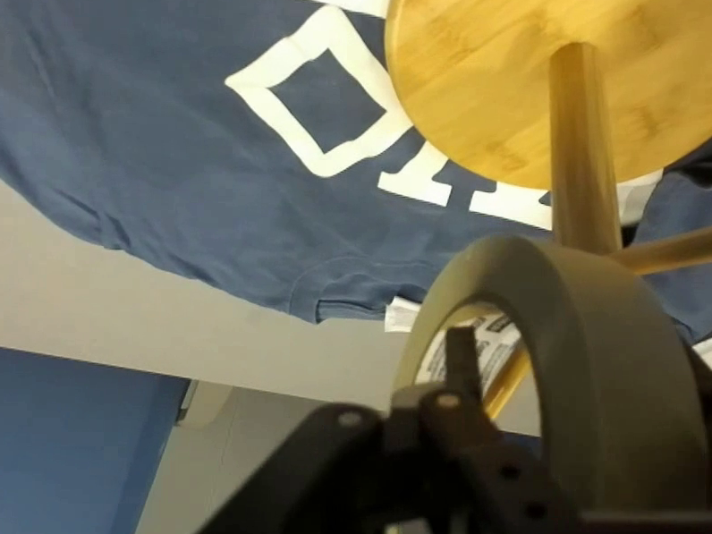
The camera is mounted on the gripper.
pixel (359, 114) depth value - 33.4 cm
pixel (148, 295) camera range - 51.9 cm
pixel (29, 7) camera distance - 31.9 cm
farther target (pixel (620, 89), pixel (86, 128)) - pixel (86, 128)
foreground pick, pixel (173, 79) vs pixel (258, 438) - pixel (173, 79)
